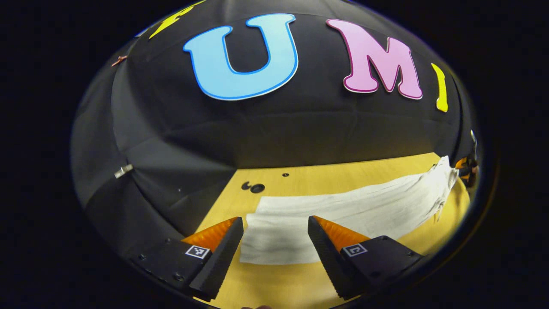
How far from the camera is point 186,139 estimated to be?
44.2cm

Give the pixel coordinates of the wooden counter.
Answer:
[274,283]

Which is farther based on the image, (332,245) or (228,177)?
(228,177)

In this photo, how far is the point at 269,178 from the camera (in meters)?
0.530

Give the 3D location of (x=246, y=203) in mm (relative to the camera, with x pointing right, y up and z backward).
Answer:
(-90, -172, -413)

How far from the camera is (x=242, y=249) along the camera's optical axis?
0.799ft

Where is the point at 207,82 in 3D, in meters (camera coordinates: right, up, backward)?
(-0.182, 0.230, -0.288)

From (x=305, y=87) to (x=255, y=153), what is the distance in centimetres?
30.9

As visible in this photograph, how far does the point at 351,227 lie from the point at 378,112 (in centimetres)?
37.1

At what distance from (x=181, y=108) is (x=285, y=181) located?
47.3 centimetres

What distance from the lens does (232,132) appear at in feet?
1.387

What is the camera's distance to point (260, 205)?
1.277 feet

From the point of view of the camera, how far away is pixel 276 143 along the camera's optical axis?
0.446m

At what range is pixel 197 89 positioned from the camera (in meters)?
0.309

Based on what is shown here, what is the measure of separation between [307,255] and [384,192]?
30.5cm

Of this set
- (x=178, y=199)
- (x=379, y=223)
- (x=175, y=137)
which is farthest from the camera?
(x=178, y=199)

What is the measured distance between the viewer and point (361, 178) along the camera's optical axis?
1.308ft

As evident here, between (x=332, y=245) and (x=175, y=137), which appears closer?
(x=332, y=245)
